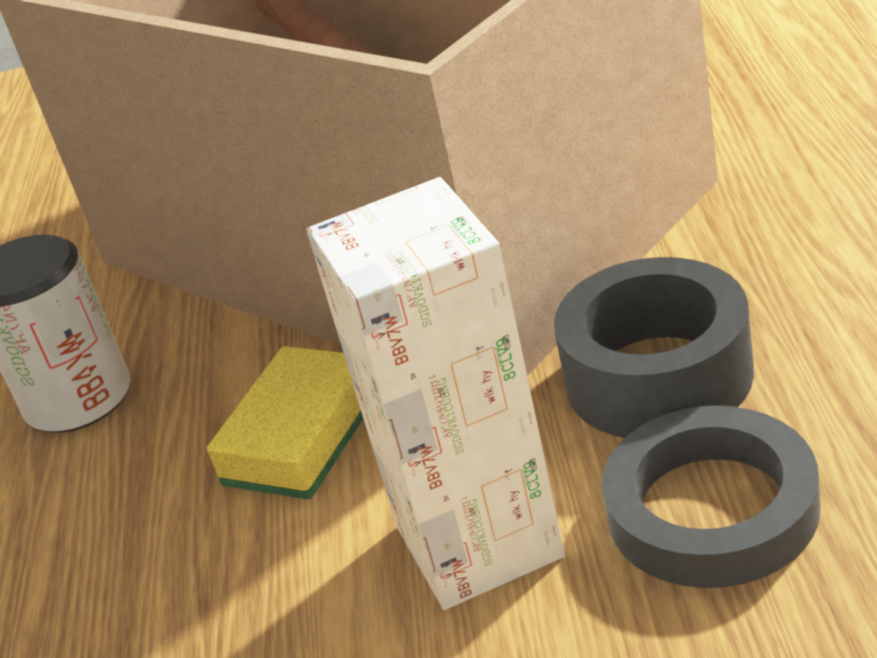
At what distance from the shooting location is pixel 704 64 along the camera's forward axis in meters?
0.953

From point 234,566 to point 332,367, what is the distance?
14.1 centimetres

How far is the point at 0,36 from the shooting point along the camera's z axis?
3.960 meters

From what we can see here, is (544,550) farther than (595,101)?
No

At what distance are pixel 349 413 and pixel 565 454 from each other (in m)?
0.134

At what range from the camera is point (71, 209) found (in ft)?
3.824

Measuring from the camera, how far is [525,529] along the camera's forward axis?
28.71 inches

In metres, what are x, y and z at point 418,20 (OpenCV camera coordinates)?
(-0.015, -0.235, 1.089)

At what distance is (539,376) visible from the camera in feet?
2.867

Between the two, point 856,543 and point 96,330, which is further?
point 96,330

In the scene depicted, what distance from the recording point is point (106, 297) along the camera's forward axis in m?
1.047

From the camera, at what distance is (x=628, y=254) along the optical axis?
3.070ft

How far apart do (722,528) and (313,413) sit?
254 millimetres

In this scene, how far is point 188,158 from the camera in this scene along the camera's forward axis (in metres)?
0.925

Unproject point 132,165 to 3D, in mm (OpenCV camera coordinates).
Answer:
(-208, -111, 975)

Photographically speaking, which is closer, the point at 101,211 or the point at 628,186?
the point at 628,186

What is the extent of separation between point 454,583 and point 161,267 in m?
0.407

